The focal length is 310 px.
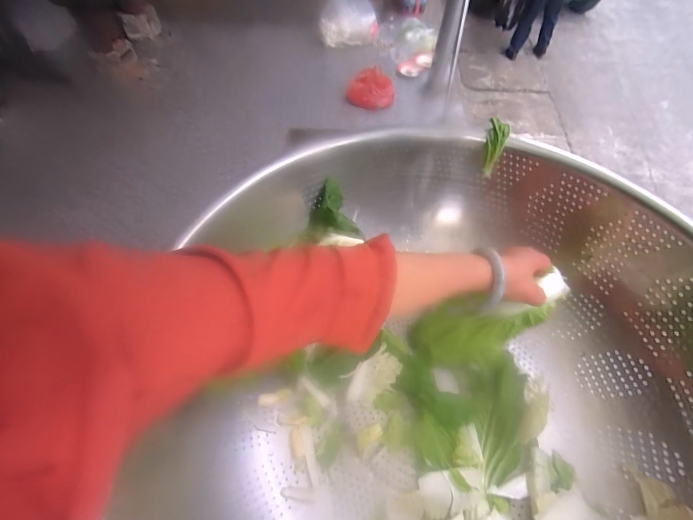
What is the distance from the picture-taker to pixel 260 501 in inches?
13.41

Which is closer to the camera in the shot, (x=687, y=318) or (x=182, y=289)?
(x=182, y=289)

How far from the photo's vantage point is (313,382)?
41.7 cm

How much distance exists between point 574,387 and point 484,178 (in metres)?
0.333

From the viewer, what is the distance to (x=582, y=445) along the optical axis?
40.5 cm

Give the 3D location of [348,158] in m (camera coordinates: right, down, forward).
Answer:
(0.003, -0.155, 0.479)

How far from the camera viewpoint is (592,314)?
0.467m

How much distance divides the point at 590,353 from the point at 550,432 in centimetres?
12.7

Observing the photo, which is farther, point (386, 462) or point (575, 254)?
point (575, 254)

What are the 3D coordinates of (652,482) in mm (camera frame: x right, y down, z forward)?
(347, 252, 356)

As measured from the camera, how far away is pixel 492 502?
362 millimetres

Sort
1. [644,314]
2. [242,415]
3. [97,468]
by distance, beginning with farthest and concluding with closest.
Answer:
[644,314] → [242,415] → [97,468]

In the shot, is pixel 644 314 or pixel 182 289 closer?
pixel 182 289

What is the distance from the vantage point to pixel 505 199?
0.514m

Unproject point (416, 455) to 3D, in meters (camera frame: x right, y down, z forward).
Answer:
(0.088, 0.243, 0.391)

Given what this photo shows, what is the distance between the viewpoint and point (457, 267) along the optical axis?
0.336m

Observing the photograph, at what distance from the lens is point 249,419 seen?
0.381m

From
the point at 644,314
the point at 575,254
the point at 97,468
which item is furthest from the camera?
the point at 575,254

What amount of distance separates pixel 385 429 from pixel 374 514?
88mm

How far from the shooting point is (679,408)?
1.240 ft

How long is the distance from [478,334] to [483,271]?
0.132 metres

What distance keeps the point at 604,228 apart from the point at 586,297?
0.348ft

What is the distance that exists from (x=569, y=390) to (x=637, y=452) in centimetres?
8.7
